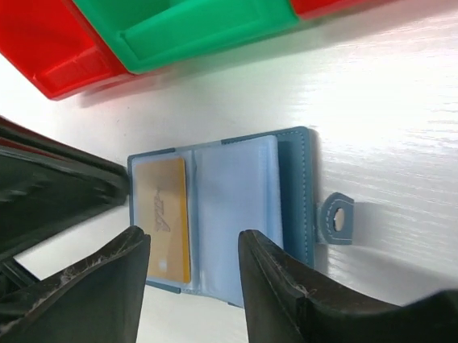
Estimate the distance between the camera and the gold credit card at (159, 176). Measure in inches.
Answer:
10in.
Where does the gold credit card at (159, 176) sit, left or right, with respect to the gripper?
Answer:
Left.
